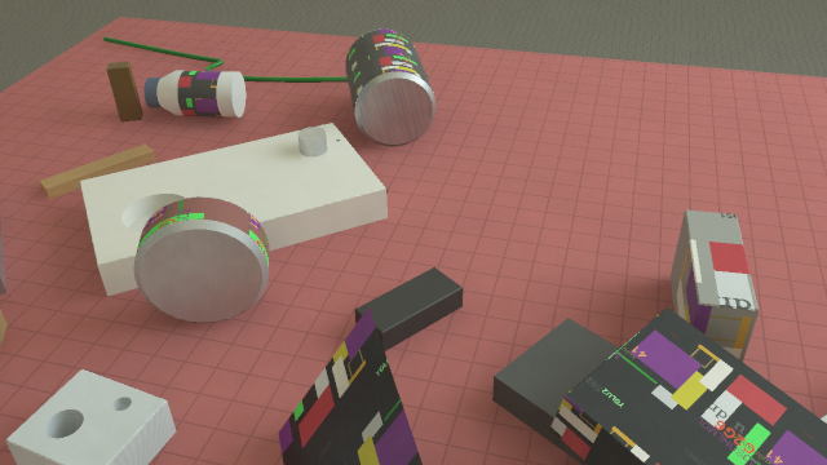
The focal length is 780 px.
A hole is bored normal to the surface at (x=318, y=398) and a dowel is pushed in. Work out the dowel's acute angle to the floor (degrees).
35 degrees
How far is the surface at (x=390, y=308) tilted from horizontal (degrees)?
0 degrees
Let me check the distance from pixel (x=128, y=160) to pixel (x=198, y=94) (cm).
10.0 centimeters
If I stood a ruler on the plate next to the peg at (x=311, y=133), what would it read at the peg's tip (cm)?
1.6 centimeters
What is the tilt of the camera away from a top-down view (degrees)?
54 degrees
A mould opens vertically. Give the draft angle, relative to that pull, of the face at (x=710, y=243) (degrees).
90 degrees
